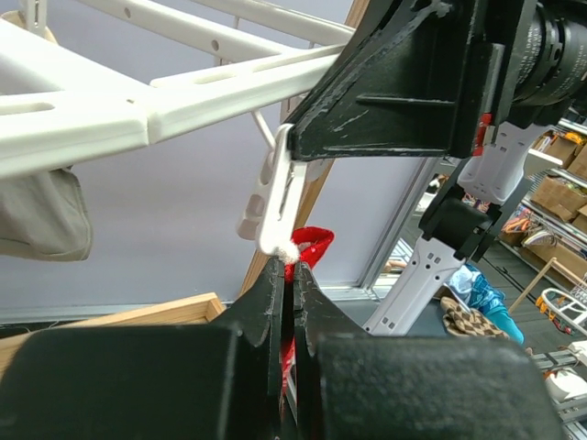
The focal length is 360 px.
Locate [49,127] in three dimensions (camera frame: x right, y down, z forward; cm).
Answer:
(-5.4, -2.1, 7.7)

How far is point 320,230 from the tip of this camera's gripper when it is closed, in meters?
0.036

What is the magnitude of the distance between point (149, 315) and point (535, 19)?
58.2 cm

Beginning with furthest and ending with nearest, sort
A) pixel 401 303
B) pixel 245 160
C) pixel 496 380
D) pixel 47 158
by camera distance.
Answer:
1. pixel 245 160
2. pixel 401 303
3. pixel 47 158
4. pixel 496 380

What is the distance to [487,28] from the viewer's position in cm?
15.5

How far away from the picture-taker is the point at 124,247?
61.9cm

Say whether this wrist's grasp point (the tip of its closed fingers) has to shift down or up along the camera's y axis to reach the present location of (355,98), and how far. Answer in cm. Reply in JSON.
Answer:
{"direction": "up", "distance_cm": 7.0}

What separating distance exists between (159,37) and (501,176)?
0.459 metres

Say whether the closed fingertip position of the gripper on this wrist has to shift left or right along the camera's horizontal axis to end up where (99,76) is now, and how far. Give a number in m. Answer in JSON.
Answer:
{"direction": "left", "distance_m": 0.057}

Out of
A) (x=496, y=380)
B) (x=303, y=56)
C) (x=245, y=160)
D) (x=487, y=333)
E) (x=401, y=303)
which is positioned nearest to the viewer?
(x=496, y=380)

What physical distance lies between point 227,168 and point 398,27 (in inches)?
19.06

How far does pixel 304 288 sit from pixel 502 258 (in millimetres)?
3517

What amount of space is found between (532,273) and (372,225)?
291.7 cm

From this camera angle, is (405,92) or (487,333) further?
(487,333)

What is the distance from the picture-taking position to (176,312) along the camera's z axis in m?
0.596

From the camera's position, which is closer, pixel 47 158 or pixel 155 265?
pixel 47 158

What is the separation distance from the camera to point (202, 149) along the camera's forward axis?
57.0 cm

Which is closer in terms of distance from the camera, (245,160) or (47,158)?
(47,158)

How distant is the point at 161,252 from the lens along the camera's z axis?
2.134 feet

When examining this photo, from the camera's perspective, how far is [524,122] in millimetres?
308

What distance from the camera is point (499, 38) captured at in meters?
0.156

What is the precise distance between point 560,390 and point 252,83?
97.1 cm

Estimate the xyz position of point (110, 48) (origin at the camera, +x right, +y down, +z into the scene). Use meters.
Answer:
(-0.239, -0.227, 0.458)

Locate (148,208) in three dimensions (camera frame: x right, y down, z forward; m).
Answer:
(-0.244, -0.025, 0.594)

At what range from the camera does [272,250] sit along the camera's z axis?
0.143m

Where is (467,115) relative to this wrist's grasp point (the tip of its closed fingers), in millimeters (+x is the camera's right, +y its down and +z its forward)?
(80, -68, 12)

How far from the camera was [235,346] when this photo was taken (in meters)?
0.039
